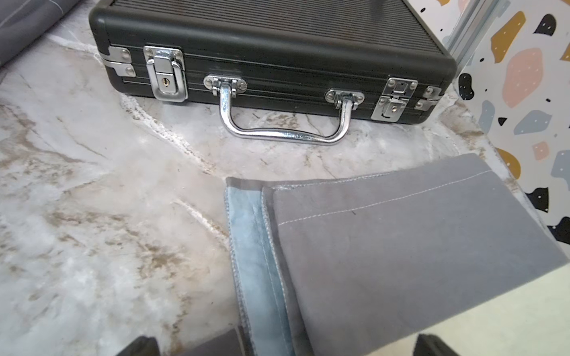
Prompt: Is the spot at pixel (x=210, y=341) in excess of 20 cm from the lens? Write 1 for yes and 0 for no.
Response: 0

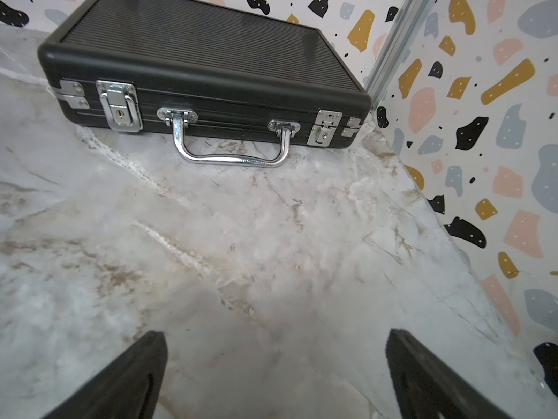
Prompt: Is the spot at pixel (x=93, y=26) in excess of 13 cm from the lens? Write 1 for yes and 0 for no.
Response: 1

